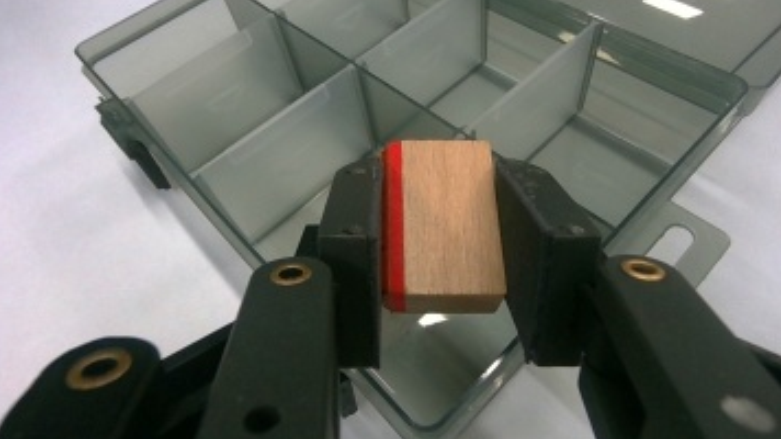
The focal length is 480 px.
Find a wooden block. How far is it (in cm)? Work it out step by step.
Pixel: (442, 249)
Opposite edges: (445, 141), (445, 312)
Size in pixels = 312 - 141 = 171 px
True size: about 3.5 cm
Distance from the camera = focal length * true size / size in pixels = 480 * 3.5 / 171 = 9.8 cm
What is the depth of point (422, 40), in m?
0.173
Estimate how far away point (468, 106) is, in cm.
19.7
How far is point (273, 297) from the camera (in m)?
0.066
